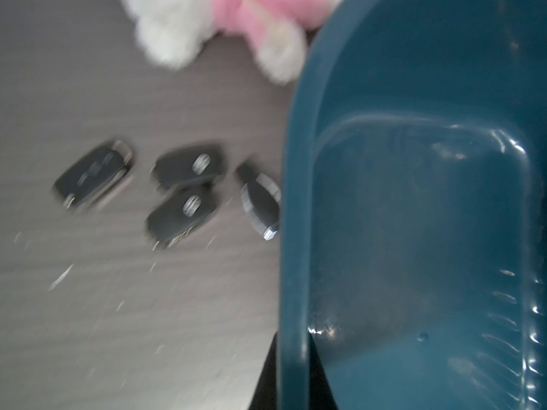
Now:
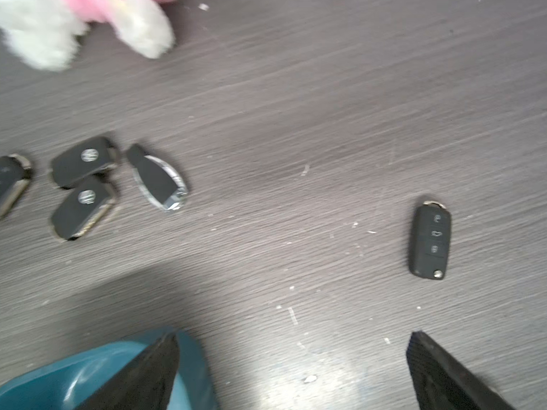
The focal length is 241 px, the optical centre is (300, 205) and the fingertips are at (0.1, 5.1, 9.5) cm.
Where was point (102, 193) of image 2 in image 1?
[209, 205]
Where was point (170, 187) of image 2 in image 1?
[278, 213]
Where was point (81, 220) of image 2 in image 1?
[181, 227]
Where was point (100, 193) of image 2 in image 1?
[206, 204]
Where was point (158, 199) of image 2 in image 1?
[264, 223]
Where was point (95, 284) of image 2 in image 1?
[178, 295]
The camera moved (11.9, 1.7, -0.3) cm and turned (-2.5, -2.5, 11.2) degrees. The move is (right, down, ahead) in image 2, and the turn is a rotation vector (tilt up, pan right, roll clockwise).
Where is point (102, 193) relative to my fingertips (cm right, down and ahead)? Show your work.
Match in image 1: (209, 205)
Lens distortion: small
With the camera's turn undone = (209, 205) rotated by (2.5, 2.5, -11.2) degrees = (221, 211)
Parallax in x = 221 - 102 = 119 px
Pixels from centre = 221 - 300 = -79 px
Depth = (focal length * move right - pixels from centre * move ahead) / parallax = (241 * 11.9 - (-79) * (-0.3)) / 119 = (2867.9 - 23.7) / 119 = 2844.2 / 119 = 23.9 cm
Right of the camera = (x - centre x) * depth / focal length = (102 - 300) * 23.9 / 241 = -19.6 cm
Down from the camera = (y - centre y) * depth / focal length = (193 - 205) * 23.9 / 241 = -1.2 cm
Offset = (right, down, depth) - fingertips = (-19.6, -1.2, 23.9) - (0.1, 5.1, 9.5) = (-19.7, -6.3, 14.4) cm
If I closed now, would that point be between the fingertips? no
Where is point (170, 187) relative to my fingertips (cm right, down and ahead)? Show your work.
Match in image 1: (278, 213)
Lens distortion: small
With the camera's turn undone = (278, 213) rotated by (2.5, 2.5, -11.2) degrees = (289, 206)
Parallax in x = 289 - 170 = 119 px
Pixels from centre = 289 - 300 = -11 px
Depth = (focal length * move right - pixels from centre * move ahead) / parallax = (241 * 11.9 - (-11) * (-0.3)) / 119 = (2867.9 - 3.3) / 119 = 2864.6 / 119 = 24.1 cm
Right of the camera: about -13.0 cm
Down from the camera: about -1.6 cm
Offset = (right, down, depth) - fingertips = (-13.0, -1.6, 24.1) - (0.1, 5.1, 9.5) = (-13.1, -6.7, 14.6) cm
If I closed now, would that point be between the fingertips? no
